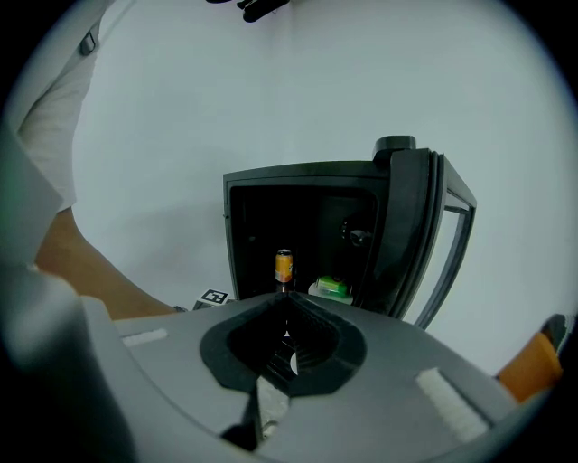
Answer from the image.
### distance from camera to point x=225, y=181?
32.3 cm

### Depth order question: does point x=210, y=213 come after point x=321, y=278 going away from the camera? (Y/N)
Y

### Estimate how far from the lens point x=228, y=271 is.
68.5 cm

